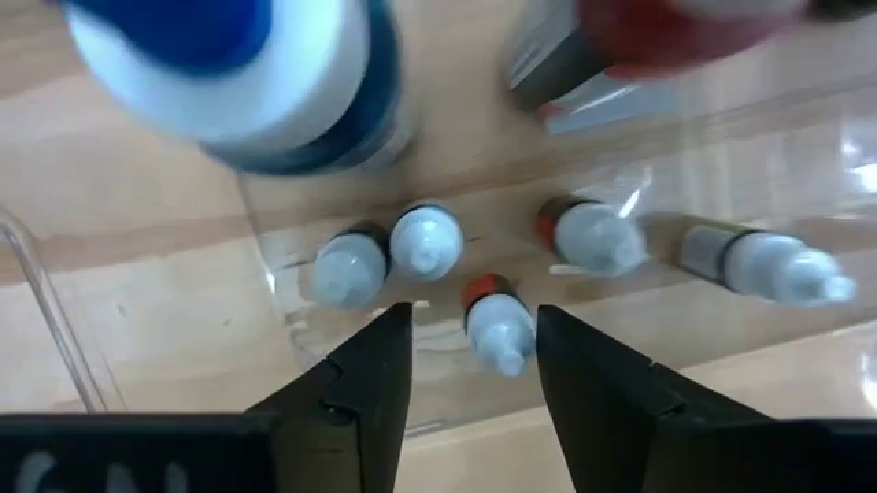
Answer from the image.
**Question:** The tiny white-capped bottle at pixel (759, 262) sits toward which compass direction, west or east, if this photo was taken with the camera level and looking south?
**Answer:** West.

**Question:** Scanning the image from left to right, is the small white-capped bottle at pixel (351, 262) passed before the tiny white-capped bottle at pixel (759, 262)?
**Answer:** Yes.

